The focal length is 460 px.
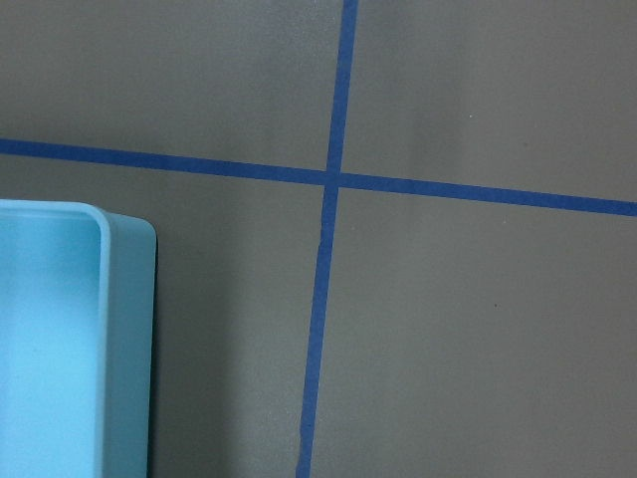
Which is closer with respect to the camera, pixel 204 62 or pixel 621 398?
pixel 204 62

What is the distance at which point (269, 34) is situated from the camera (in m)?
0.317

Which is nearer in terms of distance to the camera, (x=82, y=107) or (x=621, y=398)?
(x=82, y=107)

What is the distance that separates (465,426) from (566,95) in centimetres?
25.2

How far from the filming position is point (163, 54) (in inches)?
12.42

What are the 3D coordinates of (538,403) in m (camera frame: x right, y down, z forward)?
(0.163, 0.124, 0.340)

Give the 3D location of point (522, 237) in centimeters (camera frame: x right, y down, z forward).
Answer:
(14.7, 0.0, 33.3)

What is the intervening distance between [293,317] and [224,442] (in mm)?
104

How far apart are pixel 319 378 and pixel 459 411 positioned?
106 mm

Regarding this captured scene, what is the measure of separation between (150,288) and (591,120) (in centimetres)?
33.1

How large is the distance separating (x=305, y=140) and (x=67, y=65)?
0.559ft

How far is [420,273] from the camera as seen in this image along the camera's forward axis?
33.1 cm

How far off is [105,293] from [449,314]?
0.230 m

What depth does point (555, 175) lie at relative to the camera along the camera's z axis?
33.1cm

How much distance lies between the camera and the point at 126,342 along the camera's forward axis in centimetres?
25.8

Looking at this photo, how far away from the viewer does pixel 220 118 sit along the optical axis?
0.319m

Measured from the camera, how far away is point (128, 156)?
31.8 centimetres

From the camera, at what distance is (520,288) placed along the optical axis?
1.098ft

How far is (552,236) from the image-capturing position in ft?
1.094

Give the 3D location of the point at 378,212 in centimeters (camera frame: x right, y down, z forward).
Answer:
(4.3, -1.8, 32.8)
